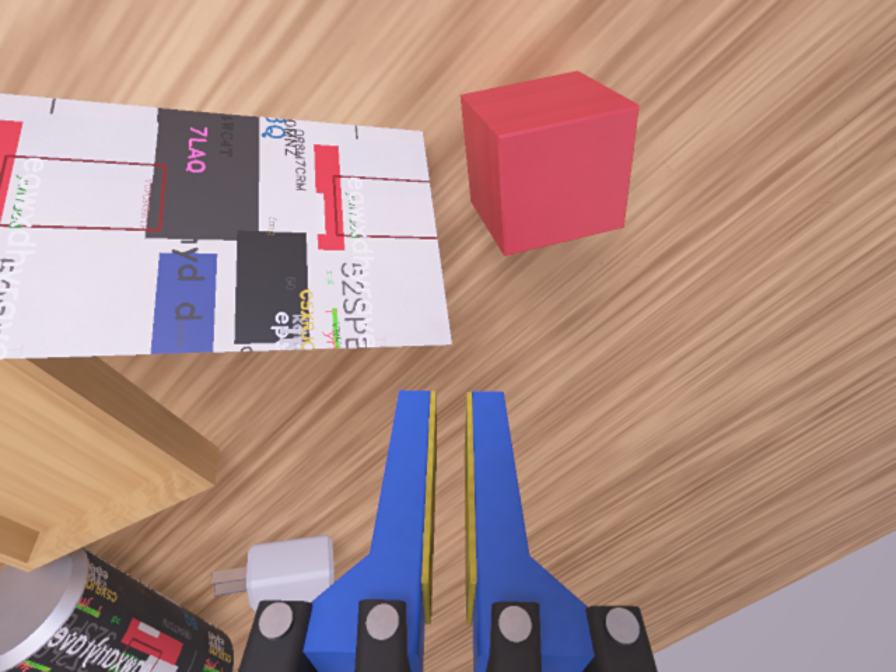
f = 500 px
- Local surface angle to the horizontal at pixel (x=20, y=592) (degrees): 90 degrees
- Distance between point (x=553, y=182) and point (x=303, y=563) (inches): 9 inches
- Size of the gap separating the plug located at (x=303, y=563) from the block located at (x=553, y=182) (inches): 8 inches
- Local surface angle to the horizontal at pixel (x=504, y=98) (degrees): 90 degrees
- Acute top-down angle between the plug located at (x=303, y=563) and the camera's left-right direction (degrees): 9 degrees
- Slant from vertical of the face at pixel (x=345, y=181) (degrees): 29 degrees
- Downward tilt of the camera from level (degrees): 48 degrees
